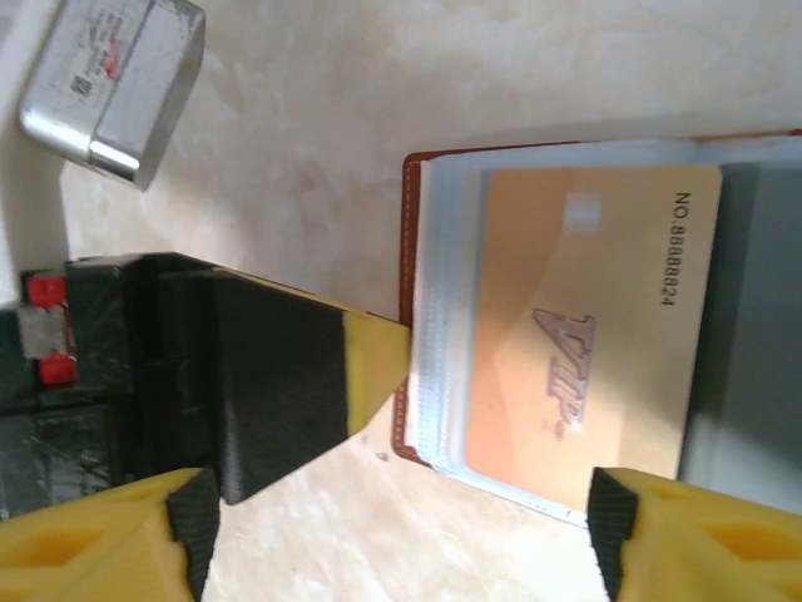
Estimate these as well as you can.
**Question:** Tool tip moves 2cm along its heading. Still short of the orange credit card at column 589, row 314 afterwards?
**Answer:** yes

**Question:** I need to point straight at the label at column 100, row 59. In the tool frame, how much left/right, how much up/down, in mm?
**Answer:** Shift 65mm to the left and 75mm up.

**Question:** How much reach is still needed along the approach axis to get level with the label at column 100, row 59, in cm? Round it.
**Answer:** I'd say 5cm.

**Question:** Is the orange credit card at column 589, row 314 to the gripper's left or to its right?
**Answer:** I'd say right.

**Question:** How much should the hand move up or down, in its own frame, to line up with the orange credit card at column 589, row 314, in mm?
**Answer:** The gripper should go 20mm up.

